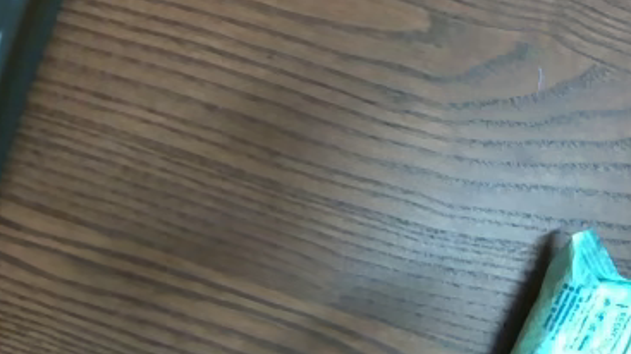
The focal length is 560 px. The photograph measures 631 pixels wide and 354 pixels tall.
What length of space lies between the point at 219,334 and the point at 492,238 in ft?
0.364

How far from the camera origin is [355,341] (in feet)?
0.688

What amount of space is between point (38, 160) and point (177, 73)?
6.5 cm

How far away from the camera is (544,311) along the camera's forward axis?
0.188 meters

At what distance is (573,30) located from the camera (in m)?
0.218

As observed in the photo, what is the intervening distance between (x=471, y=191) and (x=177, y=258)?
0.116m

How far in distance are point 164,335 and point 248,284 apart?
38 millimetres

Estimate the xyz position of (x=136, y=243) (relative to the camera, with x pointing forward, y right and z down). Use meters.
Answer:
(0.218, -0.069, 0.026)

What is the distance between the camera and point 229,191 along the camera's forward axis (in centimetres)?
21.8

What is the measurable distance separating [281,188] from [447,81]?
7.7 centimetres

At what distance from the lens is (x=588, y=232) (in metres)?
0.192

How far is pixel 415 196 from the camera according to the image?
8.44 inches

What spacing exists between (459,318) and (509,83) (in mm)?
93

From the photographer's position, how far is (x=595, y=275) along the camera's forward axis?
0.595 ft

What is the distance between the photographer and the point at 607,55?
0.216m

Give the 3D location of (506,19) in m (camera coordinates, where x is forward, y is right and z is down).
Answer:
(0.220, 0.075, -0.062)

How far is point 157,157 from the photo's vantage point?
0.221 metres

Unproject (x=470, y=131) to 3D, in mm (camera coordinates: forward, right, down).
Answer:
(216, 60, -18)
